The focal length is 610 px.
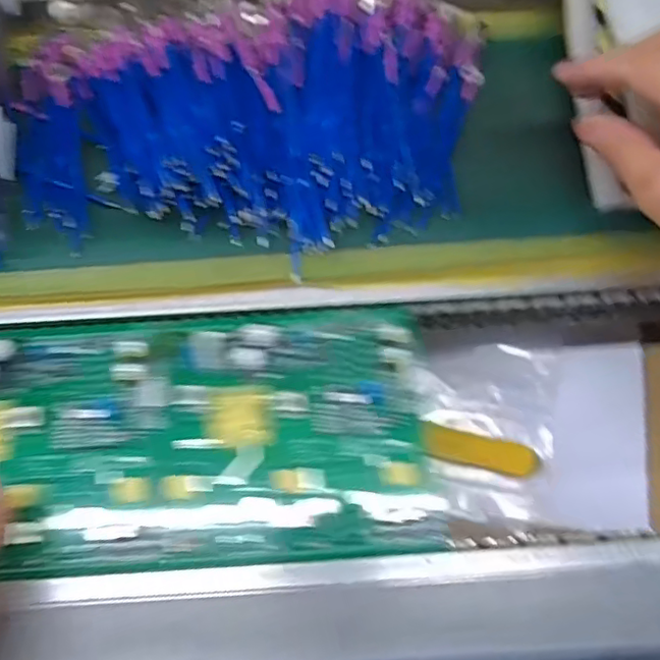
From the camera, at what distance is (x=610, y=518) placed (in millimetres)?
393

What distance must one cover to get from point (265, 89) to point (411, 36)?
0.317ft

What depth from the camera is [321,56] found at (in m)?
0.336

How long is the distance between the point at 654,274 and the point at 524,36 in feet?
0.554

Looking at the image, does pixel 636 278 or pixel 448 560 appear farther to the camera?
pixel 636 278

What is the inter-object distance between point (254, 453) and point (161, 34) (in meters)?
0.248

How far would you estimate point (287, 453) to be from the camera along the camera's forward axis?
11.70 inches

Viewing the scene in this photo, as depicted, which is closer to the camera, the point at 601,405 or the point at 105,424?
the point at 105,424

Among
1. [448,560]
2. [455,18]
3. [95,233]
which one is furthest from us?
[455,18]

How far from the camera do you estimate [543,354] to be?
0.424 m

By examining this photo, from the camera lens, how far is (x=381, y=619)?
0.270 metres

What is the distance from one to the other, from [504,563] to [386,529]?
0.053 metres

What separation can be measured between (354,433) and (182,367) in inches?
3.67

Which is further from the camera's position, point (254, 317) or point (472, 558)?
point (254, 317)

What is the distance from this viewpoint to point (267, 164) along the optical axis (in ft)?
1.057

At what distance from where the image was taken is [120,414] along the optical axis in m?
0.297

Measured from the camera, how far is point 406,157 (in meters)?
0.336

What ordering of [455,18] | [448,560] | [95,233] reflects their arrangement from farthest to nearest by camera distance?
[455,18], [95,233], [448,560]

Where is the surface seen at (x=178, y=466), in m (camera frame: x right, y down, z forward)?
(-0.074, 0.067, 0.292)

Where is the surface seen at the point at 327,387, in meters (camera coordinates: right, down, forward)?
(-0.002, 0.029, 0.312)

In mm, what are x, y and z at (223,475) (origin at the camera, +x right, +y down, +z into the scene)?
(-52, 71, 293)

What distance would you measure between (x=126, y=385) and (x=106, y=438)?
0.028 m

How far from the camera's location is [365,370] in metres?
0.317
